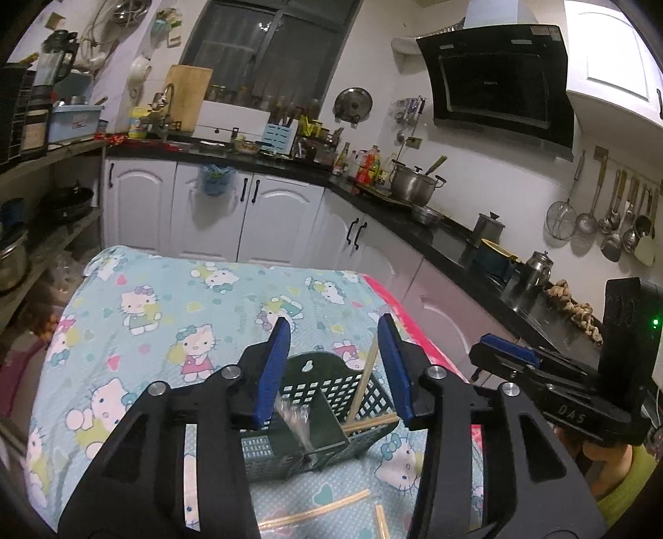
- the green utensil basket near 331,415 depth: 22.9 centimeters.
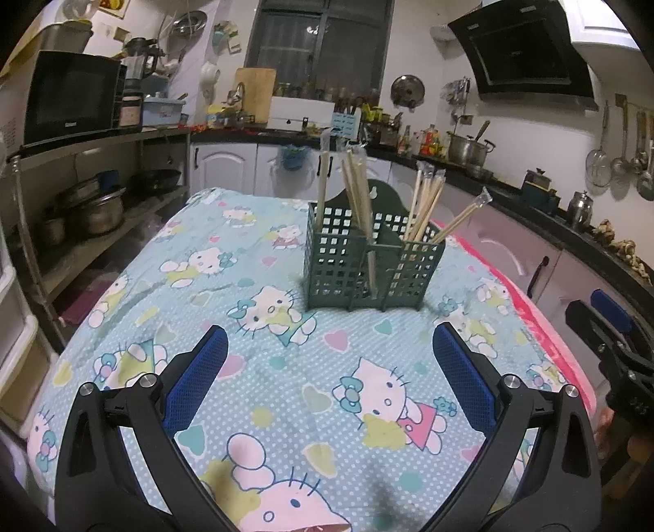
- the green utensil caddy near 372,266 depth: 31.2 centimeters.
